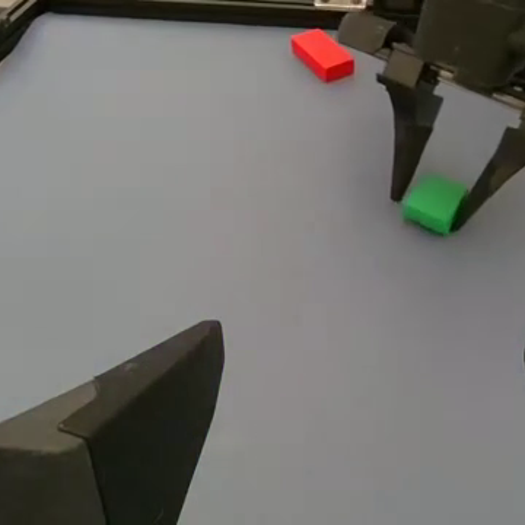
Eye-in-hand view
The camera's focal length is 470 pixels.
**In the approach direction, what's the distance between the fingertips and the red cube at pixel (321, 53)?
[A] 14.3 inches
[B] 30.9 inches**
[A]

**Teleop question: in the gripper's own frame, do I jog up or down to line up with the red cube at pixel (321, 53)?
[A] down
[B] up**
[B]

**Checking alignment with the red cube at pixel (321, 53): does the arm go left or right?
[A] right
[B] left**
[B]

